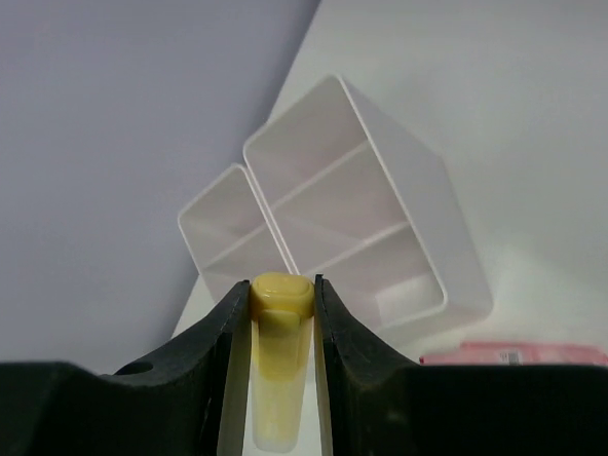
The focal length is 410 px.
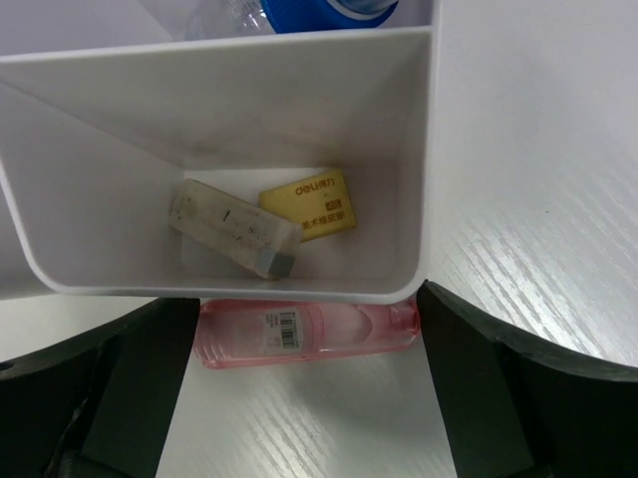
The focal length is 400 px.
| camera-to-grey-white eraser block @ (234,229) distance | 134 millimeters |
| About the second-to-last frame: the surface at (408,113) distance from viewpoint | 370 millimeters |
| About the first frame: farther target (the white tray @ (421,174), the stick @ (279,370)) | the white tray |
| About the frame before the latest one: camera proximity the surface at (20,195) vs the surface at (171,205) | the surface at (20,195) |
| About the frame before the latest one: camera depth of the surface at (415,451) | 33 millimeters |
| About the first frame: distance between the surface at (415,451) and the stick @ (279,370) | 131 millimeters |
